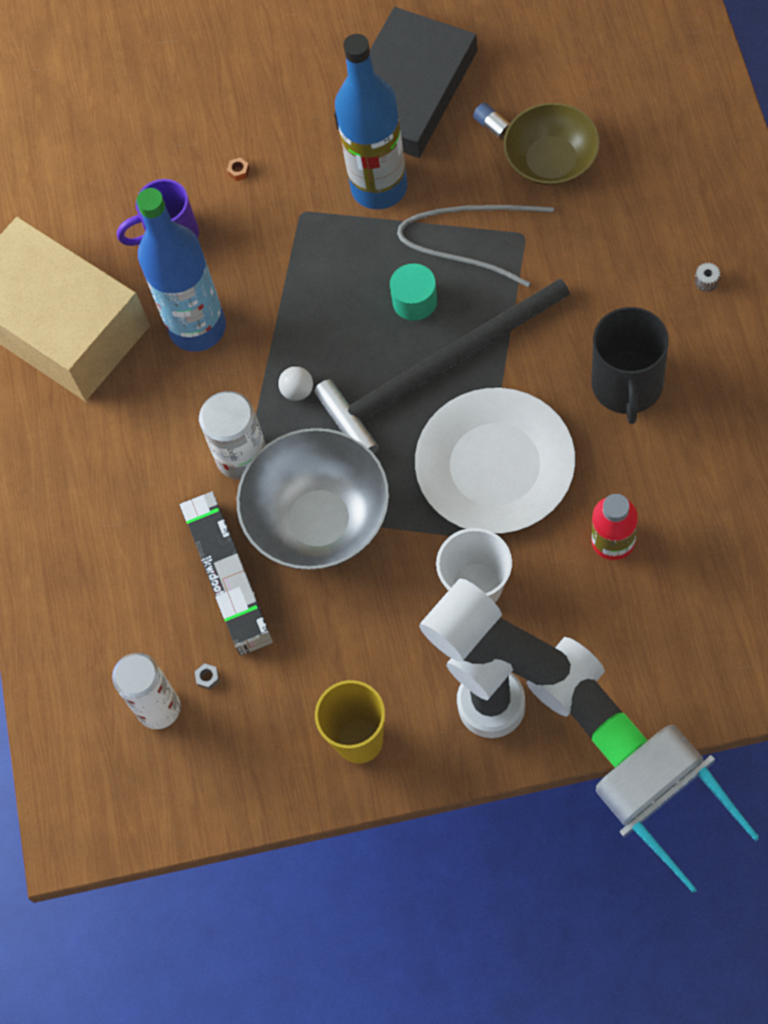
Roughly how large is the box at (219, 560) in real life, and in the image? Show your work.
Physical span ≈ 20.3 cm
Edges: (195, 498), (255, 648)
Span in pixels = sqrt((255 - 195)^2 + (648 - 498)^2) = 162 px
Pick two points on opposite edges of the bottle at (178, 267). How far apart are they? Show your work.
Physical span ≈ 7.3 cm
Edges: (146, 279), (204, 259)
Span in pixels = sqrt((204 - 146)^2 + (279 - 259)^2) = 61 px
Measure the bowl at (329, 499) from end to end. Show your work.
Physical span ≈ 18.1 cm
Edges: (237, 499), (387, 499)
Span in pixels = 387 - 237 = 150 px
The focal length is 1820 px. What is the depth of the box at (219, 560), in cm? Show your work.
Distance from the camera = focal length * physical span / span in pixels = 1820 * 20.3 / 162 = 228.1 cm
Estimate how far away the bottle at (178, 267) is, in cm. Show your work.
Distance from the camera = focal length * physical span / span in pixels = 1820 * 7.3 / 61 = 217.8 cm
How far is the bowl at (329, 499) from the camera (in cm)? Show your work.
Distance from the camera = focal length * physical span / span in pixels = 1820 * 18.1 / 150 = 219.6 cm
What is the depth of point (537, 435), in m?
2.25
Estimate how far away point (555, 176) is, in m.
2.40
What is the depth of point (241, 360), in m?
2.34
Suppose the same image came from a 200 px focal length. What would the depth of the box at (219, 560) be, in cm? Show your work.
Distance from the camera = focal length * physical span / span in pixels = 200 * 20.3 / 162 = 25.1 cm
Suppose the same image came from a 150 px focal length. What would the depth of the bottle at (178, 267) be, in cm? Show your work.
Distance from the camera = focal length * physical span / span in pixels = 150 * 7.3 / 61 = 18.0 cm
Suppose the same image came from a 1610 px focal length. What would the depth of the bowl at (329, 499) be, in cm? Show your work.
Distance from the camera = focal length * physical span / span in pixels = 1610 * 18.1 / 150 = 194.3 cm
